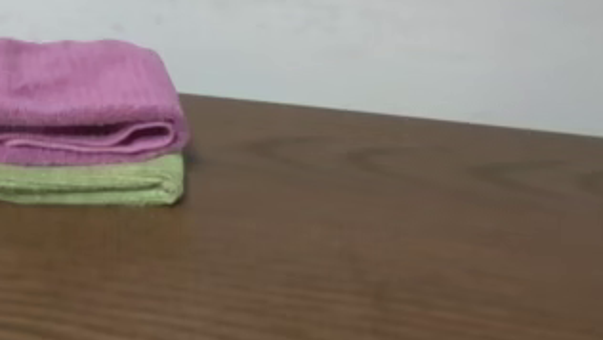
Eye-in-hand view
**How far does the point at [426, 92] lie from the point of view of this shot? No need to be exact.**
~64 cm

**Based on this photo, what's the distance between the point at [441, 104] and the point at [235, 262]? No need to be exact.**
~33 cm

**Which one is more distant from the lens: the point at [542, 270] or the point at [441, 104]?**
The point at [441, 104]

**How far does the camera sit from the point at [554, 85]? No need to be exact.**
~64 cm

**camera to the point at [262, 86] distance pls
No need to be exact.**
~63 cm

